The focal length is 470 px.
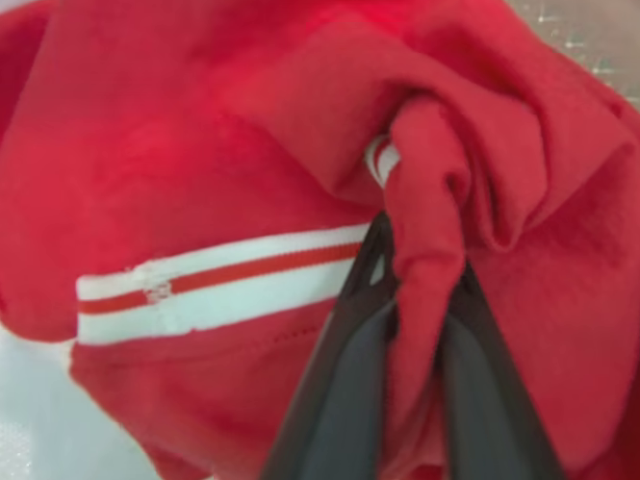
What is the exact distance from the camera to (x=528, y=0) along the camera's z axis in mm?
135

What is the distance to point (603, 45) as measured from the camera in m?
0.129

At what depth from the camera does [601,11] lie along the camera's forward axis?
12.1 cm

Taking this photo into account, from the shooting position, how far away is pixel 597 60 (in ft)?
0.442

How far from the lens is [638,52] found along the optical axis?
0.122 meters

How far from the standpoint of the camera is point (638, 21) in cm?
11.5

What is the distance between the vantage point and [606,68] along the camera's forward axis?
135 millimetres

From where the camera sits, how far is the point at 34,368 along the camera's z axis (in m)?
0.161

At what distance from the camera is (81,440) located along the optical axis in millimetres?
166
